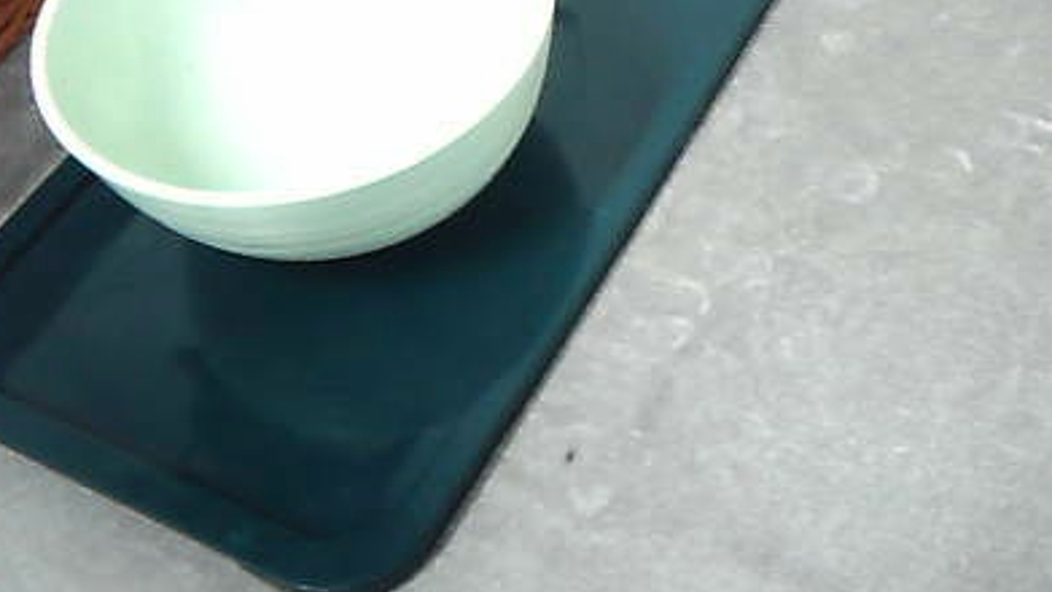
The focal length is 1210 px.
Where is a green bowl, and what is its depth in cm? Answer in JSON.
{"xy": [294, 49], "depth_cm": 36.2}
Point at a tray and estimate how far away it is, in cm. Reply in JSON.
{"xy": [299, 413], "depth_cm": 31.5}
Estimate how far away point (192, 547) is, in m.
0.30
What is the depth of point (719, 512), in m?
0.30
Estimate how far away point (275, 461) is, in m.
0.31
